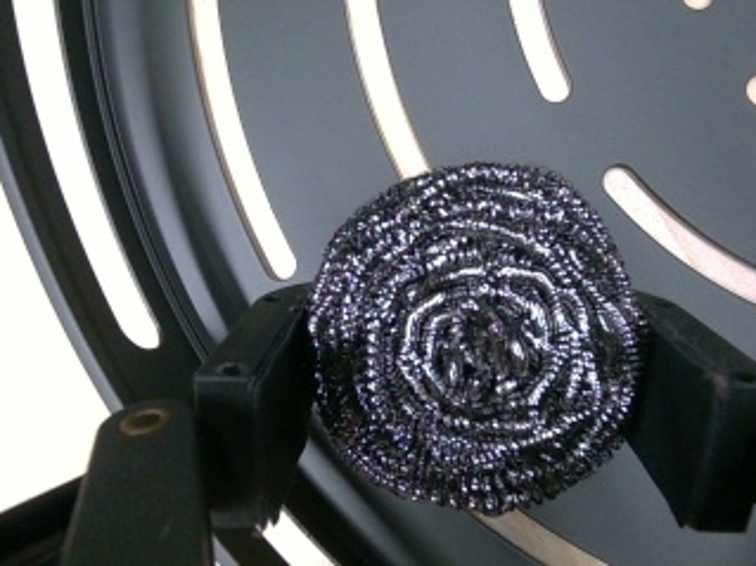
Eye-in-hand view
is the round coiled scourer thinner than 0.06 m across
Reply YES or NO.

YES

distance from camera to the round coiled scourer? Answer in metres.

0.070 m

